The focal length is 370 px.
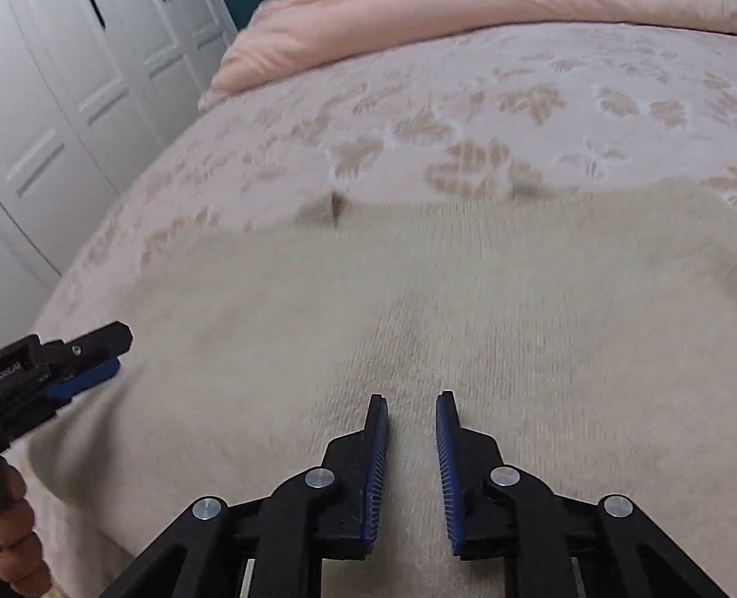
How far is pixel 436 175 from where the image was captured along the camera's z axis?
0.292 meters

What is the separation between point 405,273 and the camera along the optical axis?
0.205 meters

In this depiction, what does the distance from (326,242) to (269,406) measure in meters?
0.125

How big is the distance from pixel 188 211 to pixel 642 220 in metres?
0.481

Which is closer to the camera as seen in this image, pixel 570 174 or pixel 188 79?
pixel 570 174

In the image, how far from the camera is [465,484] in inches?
3.00

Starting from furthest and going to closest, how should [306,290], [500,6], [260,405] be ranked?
1. [500,6]
2. [306,290]
3. [260,405]

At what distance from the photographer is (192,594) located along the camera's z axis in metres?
0.042

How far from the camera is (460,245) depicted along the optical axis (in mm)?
205

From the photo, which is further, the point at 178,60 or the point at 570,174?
the point at 178,60

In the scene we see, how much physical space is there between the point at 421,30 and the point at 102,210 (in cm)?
123.3

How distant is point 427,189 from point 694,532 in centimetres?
27.8

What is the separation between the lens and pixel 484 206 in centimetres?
22.2

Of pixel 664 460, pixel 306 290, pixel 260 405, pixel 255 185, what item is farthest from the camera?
pixel 255 185

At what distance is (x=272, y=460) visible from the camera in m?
0.147

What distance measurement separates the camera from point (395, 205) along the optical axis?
0.873ft

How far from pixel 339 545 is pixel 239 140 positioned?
627mm

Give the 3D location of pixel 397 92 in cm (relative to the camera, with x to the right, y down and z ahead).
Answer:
(3.4, -29.3, 46.9)

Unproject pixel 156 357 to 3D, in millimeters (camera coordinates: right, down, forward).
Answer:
(-149, 39, 227)

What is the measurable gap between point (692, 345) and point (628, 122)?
0.284 meters

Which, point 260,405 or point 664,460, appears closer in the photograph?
point 664,460

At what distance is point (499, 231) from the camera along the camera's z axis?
201 mm

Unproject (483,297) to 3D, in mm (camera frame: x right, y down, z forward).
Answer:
(54, -1, 169)
